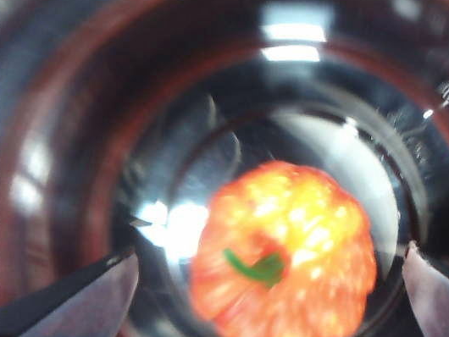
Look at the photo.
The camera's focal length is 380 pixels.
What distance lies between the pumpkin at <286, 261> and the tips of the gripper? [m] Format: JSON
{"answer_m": 0.008}
